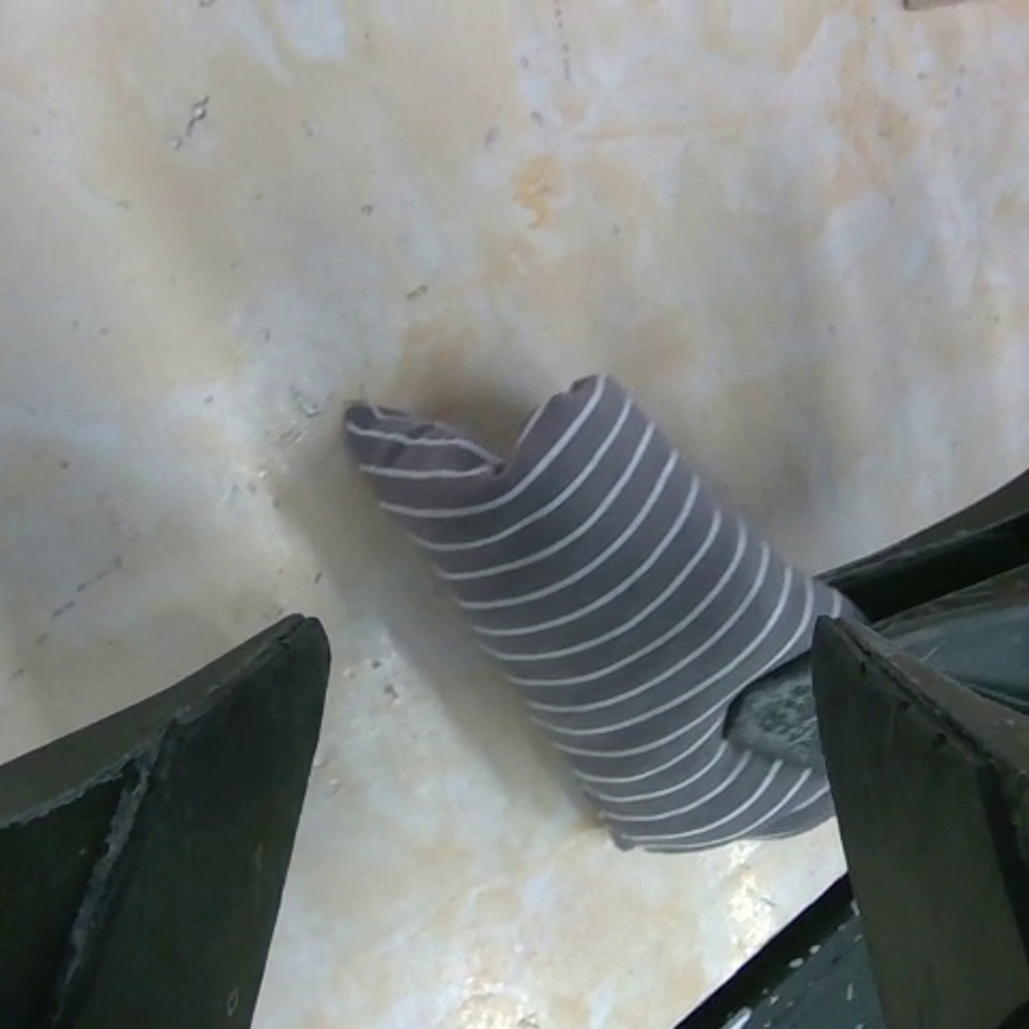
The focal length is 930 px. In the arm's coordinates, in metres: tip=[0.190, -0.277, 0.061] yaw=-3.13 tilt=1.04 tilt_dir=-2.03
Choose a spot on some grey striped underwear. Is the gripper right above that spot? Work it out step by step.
Grey striped underwear: pixel (607, 567)
Spot straight below the gripper: (489, 623)
Gap right in the picture ≈ 0.013 m
Gap up in the picture ≈ 0.010 m
Picture right, in the arm's axes = (cos(yaw), sin(yaw)) = (cos(-3.13), sin(-3.13)) = (-1.000, -0.012)
Picture up, in the arm's axes = (-sin(yaw), cos(yaw)) = (0.012, -1.000)
Move = gap right × picture right + gap up × picture up = 0.013 × (-1.000, -0.012) + 0.010 × (0.012, -1.000) = (-0.013, -0.010) m
Target = tip + move = (0.190, -0.277) + (-0.013, -0.010) = (0.177, -0.287) m
Distance to move = √((-0.013)² + (-0.010)²) = 0.016 m
Lined up (within 0.02 m)? 0.016 < 0.02, so yes
